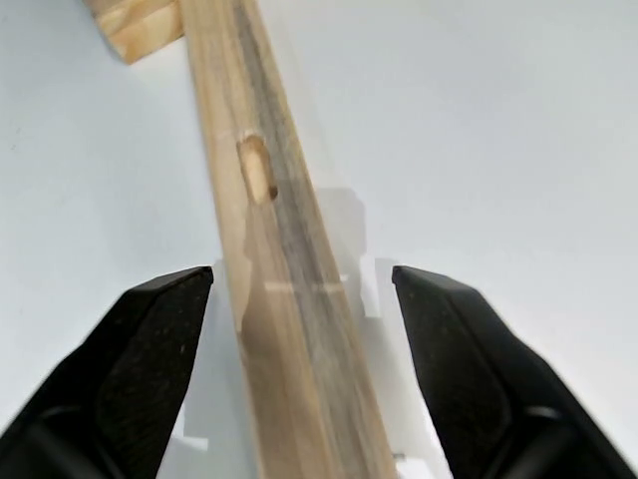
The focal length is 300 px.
Seen from the camera, the spot at (307, 230) lies at a depth of 0.108 metres.
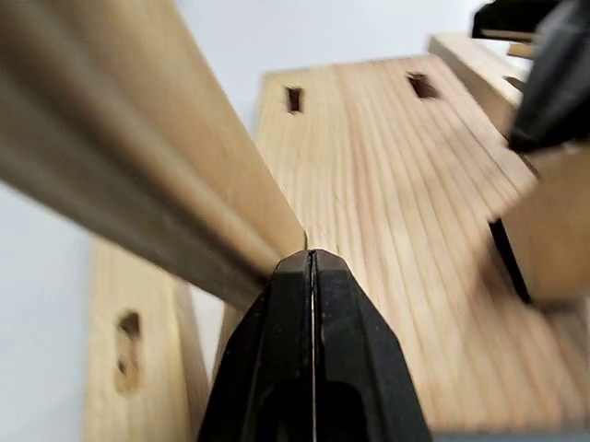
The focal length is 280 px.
Seen from the camera, the board @ (395, 213) lies at a depth of 0.121 metres.
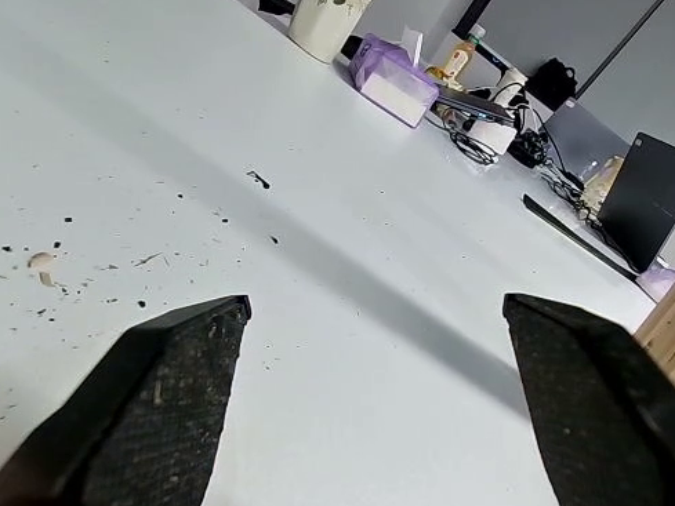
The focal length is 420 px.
Seen from the camera, the spot at (308, 250) lies at a depth of 0.204 metres.
